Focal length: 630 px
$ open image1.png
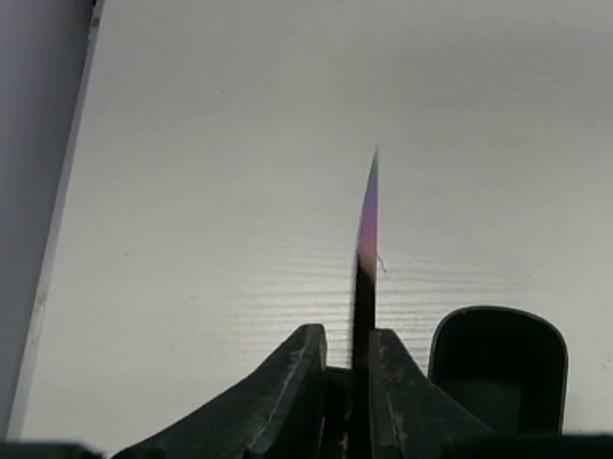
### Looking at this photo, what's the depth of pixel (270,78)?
Roughly 15.9 inches.

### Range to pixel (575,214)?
Roughly 13.3 inches.

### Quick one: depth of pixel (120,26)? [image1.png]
Roughly 17.2 inches.

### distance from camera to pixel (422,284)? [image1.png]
Roughly 13.4 inches.

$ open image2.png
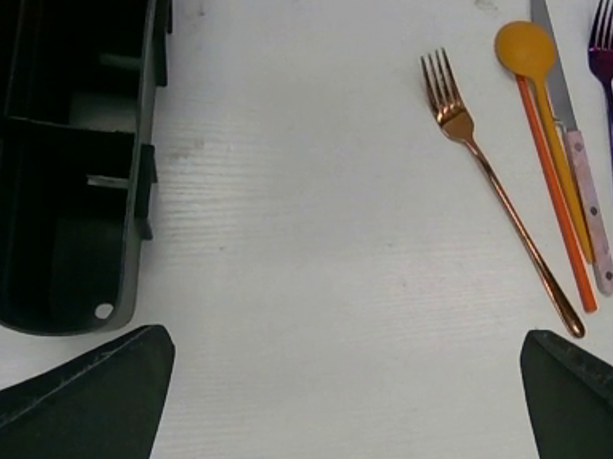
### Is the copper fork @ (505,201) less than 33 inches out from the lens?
Yes.

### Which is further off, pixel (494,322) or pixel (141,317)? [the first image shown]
Pixel (141,317).

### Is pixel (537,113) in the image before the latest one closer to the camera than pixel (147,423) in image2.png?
No.

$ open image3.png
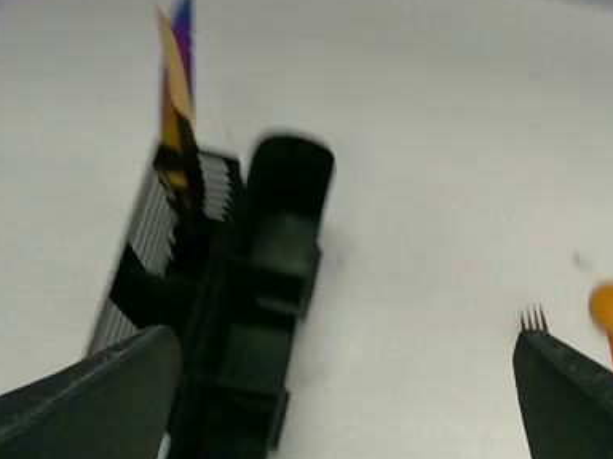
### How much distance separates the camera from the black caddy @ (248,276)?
Roughly 14.8 inches.

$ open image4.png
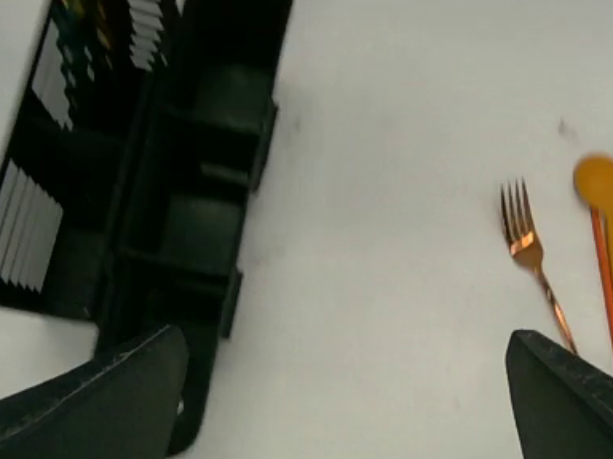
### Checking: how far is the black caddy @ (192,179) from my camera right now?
Roughly 14.9 inches.

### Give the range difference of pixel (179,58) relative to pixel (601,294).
Roughly -3.7 inches.

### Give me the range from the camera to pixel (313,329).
Roughly 15.0 inches.

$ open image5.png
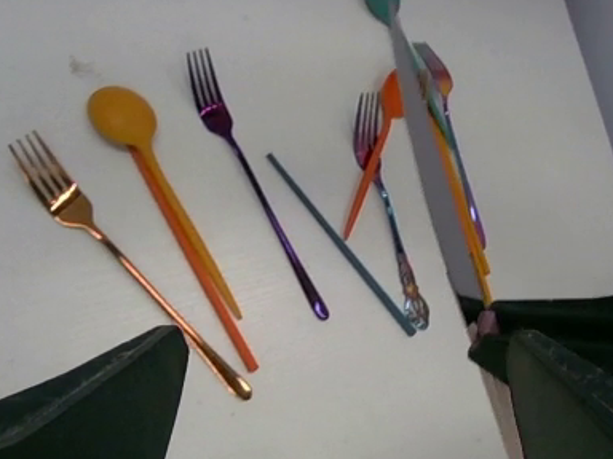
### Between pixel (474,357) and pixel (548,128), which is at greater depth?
Pixel (548,128).

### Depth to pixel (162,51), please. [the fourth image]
Roughly 11.7 inches.

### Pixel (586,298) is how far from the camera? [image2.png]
Roughly 15.8 inches.

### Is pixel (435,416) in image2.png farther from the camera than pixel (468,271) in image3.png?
No.

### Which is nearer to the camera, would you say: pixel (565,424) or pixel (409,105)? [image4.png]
Pixel (565,424).

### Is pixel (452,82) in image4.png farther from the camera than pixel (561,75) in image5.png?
No.

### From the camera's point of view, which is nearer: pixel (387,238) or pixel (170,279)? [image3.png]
Pixel (170,279).

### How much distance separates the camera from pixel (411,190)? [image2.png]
Roughly 15.5 inches.

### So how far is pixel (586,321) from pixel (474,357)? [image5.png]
Roughly 1.6 inches.

